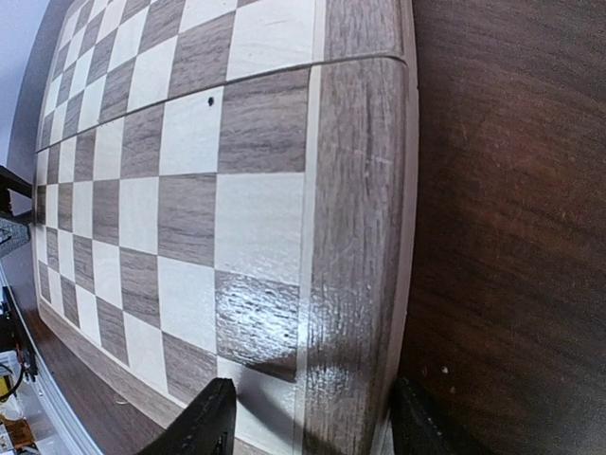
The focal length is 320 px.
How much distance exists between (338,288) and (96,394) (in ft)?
0.85

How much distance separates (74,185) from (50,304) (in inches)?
4.75

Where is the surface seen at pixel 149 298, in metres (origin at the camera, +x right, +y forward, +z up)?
(-0.072, 0.132, -0.033)

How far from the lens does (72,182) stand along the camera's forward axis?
17.5 cm

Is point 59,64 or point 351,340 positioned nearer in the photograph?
point 351,340

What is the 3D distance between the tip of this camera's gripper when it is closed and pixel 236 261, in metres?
0.05

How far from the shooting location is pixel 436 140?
88 millimetres

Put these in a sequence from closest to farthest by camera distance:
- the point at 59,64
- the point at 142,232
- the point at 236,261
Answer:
the point at 236,261
the point at 142,232
the point at 59,64

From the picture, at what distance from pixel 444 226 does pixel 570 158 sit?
44mm

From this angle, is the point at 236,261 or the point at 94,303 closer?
the point at 236,261

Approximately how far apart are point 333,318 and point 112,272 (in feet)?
0.42

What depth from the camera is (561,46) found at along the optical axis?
2.61 inches

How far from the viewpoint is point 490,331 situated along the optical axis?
0.265 ft

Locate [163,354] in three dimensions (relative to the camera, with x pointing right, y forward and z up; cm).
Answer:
(-6.6, 12.9, -5.9)

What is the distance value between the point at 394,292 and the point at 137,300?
119 millimetres

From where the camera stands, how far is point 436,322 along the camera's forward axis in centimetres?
8.9

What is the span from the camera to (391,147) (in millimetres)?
81

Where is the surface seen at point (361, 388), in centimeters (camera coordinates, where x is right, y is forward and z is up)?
(1.6, 8.5, -4.8)

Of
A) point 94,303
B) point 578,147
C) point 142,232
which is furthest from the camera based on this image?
point 94,303

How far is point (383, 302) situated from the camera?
0.08 metres

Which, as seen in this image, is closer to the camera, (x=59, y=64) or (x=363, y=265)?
(x=363, y=265)

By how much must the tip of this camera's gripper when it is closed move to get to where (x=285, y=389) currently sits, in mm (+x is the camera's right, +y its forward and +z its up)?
(-9, 5, 0)

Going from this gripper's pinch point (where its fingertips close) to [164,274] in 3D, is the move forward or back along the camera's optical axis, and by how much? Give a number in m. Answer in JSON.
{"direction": "forward", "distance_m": 0.034}

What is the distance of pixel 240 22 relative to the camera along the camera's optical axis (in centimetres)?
10.7

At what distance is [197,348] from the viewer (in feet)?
0.39

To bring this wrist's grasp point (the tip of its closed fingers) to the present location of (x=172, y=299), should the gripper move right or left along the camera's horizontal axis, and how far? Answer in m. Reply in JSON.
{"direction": "left", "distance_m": 0.058}
